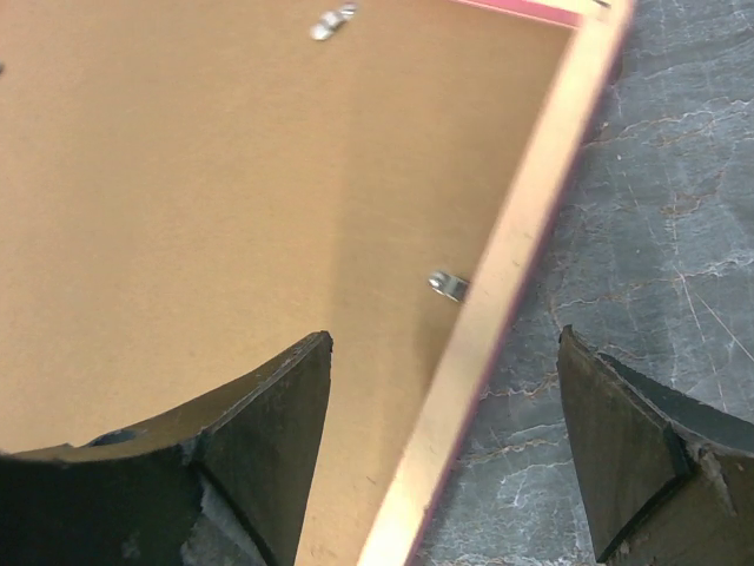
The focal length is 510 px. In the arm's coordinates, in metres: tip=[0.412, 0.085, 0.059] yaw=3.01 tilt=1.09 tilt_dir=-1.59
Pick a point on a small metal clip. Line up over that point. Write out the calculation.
Small metal clip: pixel (449, 285)
Spot straight below the gripper: (466, 350)
Offset right in the image ~ -0.007 m
Offset up in the image ~ 0.025 m
Image right, in the arm's axes = (cos(yaw), sin(yaw)) = (cos(3.01), sin(3.01)) = (-0.991, 0.131)
Image up, in the arm's axes = (-sin(yaw), cos(yaw)) = (-0.131, -0.991)
Move = offset right * image right + offset up * image up = -0.007 * (-0.991, 0.131) + 0.025 * (-0.131, -0.991) = (0.004, -0.026) m
Goal = tip + move = (0.412, 0.085) + (0.004, -0.026) = (0.416, 0.059) m
Distance to move = sqrt(0.004**2 + (-0.026)**2) = 0.026 m
Lined up before moving (within 0.02 m)? 0.026 >= 0.02, so no
